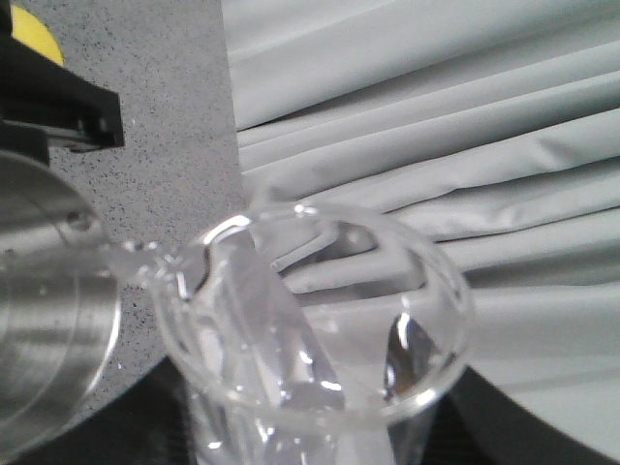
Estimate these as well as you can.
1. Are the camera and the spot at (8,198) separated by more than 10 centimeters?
No
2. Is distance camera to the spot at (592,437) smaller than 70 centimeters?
Yes
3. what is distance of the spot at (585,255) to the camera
46.0 centimeters
